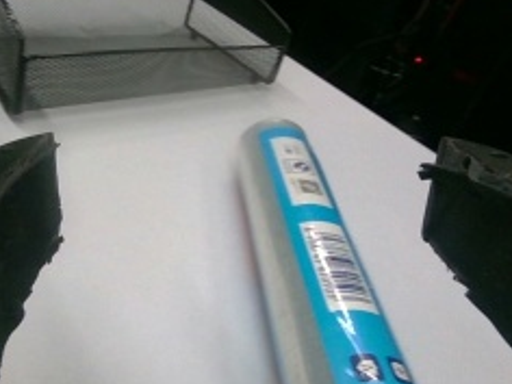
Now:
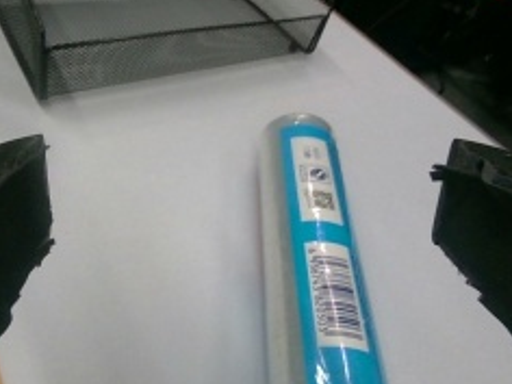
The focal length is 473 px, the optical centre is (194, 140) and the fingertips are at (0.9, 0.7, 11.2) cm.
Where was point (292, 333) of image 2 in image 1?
[299, 305]
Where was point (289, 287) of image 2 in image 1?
[289, 265]
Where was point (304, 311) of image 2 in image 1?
[310, 282]
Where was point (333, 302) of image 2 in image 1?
[336, 271]
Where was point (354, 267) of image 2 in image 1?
[350, 245]
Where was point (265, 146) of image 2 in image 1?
[243, 152]
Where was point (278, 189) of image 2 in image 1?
[263, 184]
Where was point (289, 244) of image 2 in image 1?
[283, 226]
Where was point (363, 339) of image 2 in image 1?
[371, 303]
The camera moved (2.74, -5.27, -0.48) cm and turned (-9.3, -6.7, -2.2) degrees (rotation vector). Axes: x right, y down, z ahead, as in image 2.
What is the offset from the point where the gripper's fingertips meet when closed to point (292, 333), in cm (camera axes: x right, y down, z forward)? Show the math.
Same point in image 1: (299, 305)
Lens distortion: small
Without the rotation = (299, 305) rotated by (9.3, 6.7, 2.2) degrees = (348, 231)
Disparity in y = 231 - 333 = -102 px
Pixels from centre = 231 - 140 = 91 px
Depth = (focal length × move down - pixels from centre × move ahead) / disparity = (473 × (-5.27) - 91 × (-0.48)) / (-102) = (-2492.71 - (-43.68)) / (-102) = -2449.03 / (-102) = 24.0 cm
Right of the camera = (x - centre x) × depth / focal length = (292 - 194) × 24.0 / 473 = 5.0 cm
Down from the camera = (y - centre y) × depth / focal length = (333 - 140) × 24.0 / 473 = 9.8 cm
Offset = (right, down, depth) - fingertips = (5.0, 9.8, 24.0) - (0.9, 0.7, 11.2) = (4.1, 9.1, 12.8) cm
Between the fingers? no
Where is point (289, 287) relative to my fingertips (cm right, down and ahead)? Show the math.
Same point in image 1: (289, 265)
Lens distortion: small
Without the rotation = (289, 265) rotated by (9.3, 6.7, 2.2) degrees = (341, 193)
Disparity in y = 193 - 287 = -94 px
Pixels from centre = 193 - 140 = 53 px
Depth = (focal length × move down - pixels from centre × move ahead) / disparity = (473 × (-5.27) - 53 × (-0.48)) / (-94) = (-2492.71 - (-25.44)) / (-94) = -2467.27 / (-94) = 26.2 cm
Right of the camera = (x - centre x) × depth / focal length = (289 - 194) × 26.2 / 473 = 5.3 cm
Down from the camera = (y - centre y) × depth / focal length = (287 - 140) × 26.2 / 473 = 8.1 cm
Offset = (right, down, depth) - fingertips = (5.3, 8.1, 26.2) - (0.9, 0.7, 11.2) = (4.4, 7.4, 15.0) cm
Between the fingers? no
